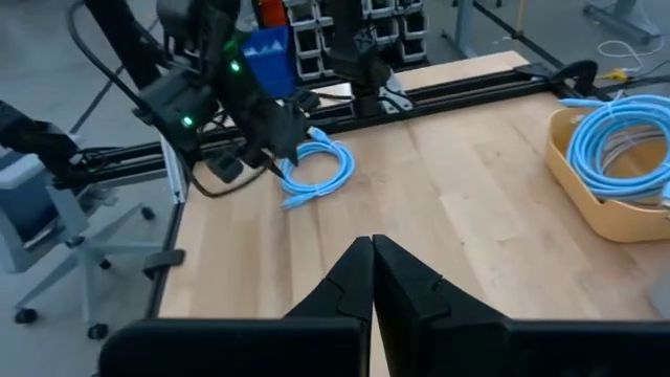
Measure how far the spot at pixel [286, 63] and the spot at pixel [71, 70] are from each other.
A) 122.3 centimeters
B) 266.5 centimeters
B)
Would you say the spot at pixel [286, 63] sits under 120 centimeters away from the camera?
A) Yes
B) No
B)
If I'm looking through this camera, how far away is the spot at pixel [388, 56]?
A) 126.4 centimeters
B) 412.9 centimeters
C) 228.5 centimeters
C)
